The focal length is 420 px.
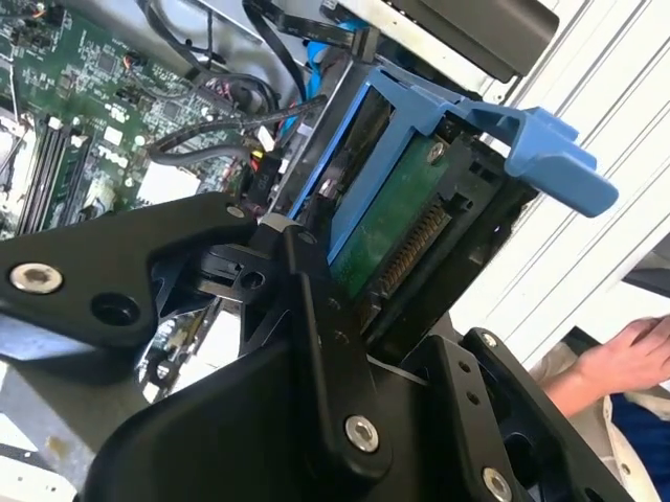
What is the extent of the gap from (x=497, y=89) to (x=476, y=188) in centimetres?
13.2

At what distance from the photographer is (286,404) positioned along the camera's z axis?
2.86 inches

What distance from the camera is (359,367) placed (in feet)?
0.258

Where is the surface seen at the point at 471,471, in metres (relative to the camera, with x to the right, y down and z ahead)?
(0.023, 0.038, 0.070)

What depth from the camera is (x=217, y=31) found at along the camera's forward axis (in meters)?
0.331

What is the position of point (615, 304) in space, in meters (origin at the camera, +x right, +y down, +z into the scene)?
(0.376, 0.075, 0.548)

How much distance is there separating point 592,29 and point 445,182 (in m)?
0.337

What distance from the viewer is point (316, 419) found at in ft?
0.214

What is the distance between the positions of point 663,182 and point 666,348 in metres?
0.300

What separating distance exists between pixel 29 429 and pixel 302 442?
0.042m

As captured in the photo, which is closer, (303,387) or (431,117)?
(303,387)

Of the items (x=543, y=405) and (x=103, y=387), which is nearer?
(x=103, y=387)

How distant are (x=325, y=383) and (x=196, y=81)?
1.088ft

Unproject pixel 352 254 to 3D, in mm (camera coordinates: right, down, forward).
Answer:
(6, 2, 123)

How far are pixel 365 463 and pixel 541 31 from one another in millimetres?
202

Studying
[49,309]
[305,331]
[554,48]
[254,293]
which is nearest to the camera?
[49,309]

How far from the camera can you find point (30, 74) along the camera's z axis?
336 millimetres

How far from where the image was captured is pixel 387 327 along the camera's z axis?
0.109 m

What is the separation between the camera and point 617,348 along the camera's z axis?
588 millimetres

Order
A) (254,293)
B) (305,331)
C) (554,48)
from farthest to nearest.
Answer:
1. (554,48)
2. (254,293)
3. (305,331)

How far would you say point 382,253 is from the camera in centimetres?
10.9

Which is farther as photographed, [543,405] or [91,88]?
[91,88]

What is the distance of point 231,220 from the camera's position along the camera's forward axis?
0.348 feet
